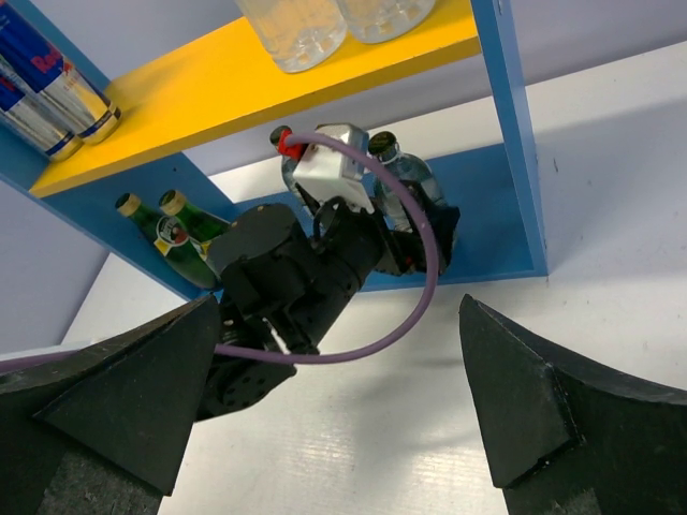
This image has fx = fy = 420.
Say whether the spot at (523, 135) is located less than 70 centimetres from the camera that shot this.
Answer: Yes.
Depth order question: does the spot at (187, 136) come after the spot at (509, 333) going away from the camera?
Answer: Yes.
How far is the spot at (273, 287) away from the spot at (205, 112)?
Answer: It comes to 17.0 centimetres.
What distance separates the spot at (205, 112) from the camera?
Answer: It's about 35.4 centimetres away.
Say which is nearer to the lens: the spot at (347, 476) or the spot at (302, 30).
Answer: The spot at (302, 30), I think.
